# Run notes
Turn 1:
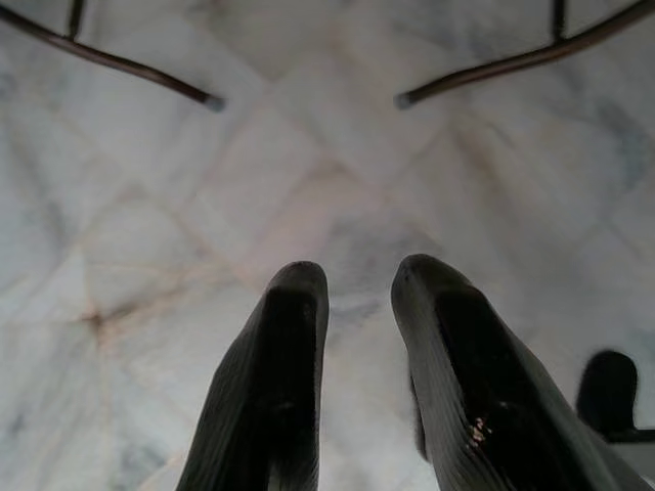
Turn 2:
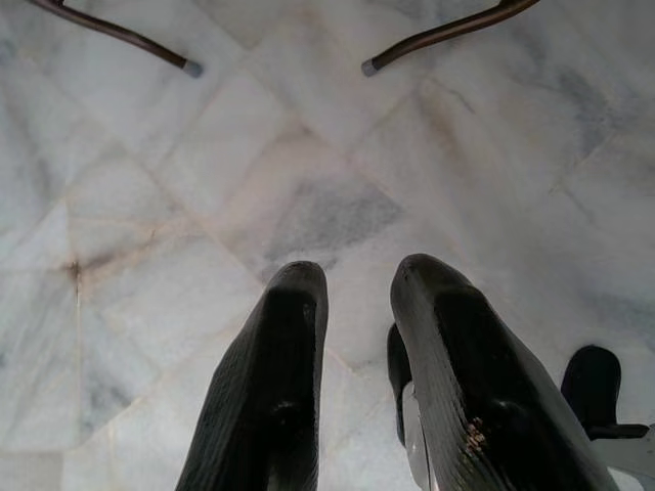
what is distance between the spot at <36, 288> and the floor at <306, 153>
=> 56.1 centimeters.
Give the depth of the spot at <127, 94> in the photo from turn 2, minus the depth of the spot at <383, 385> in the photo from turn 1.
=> 18.7 centimeters.
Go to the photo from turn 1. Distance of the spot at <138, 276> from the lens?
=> 72.1 centimeters.
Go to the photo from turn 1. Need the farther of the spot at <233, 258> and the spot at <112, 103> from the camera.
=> The spot at <112, 103>.
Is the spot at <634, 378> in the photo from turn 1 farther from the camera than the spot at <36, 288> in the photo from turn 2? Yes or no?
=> No.
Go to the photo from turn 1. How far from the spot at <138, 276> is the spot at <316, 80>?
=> 49.0 centimeters.
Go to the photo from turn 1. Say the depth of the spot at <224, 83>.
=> 80.1 centimeters.
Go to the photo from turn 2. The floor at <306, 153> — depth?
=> 72.5 centimeters.
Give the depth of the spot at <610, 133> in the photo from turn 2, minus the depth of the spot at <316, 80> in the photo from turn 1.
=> -13.3 centimeters.
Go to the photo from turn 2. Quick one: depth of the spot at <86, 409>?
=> 71.9 centimeters.
